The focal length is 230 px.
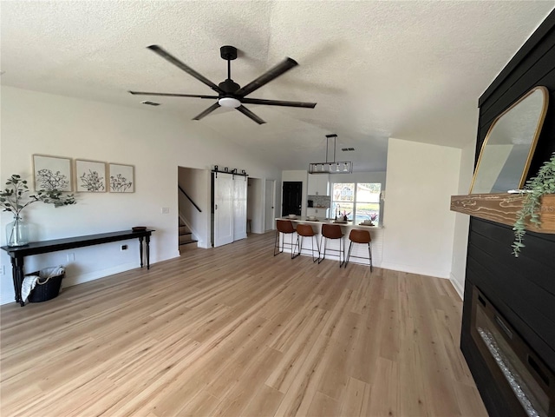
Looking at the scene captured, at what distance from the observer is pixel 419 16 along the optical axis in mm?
1426

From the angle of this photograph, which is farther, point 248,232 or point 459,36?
point 248,232

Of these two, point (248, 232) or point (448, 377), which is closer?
point (448, 377)

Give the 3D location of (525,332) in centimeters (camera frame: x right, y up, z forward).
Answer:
(129, -64, 120)

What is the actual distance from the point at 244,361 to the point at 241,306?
1.01 meters

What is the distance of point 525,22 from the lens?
1279 mm

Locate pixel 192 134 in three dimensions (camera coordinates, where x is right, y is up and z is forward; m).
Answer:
(-1.96, 1.70, 5.30)

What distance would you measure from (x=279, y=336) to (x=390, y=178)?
3.55m

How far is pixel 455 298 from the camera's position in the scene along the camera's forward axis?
333cm

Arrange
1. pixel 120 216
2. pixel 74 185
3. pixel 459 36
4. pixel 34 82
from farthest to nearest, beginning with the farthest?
pixel 120 216 → pixel 74 185 → pixel 34 82 → pixel 459 36

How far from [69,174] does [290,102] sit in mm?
3518

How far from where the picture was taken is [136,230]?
4184 mm

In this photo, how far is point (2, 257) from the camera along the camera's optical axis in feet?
9.76

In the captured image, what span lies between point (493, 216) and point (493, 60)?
1288 millimetres

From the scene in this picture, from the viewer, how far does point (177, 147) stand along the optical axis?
5031mm

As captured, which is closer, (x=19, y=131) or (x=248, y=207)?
(x=19, y=131)

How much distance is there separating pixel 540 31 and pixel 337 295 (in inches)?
123

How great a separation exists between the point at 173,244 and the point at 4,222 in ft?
8.43

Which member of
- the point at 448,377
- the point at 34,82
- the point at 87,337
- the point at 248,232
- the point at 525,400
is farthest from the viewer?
the point at 248,232

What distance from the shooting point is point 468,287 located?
216cm

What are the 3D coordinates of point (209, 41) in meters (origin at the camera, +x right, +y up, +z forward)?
(-0.64, 1.58, 2.19)

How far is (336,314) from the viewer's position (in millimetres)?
2867

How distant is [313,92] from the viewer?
298 centimetres
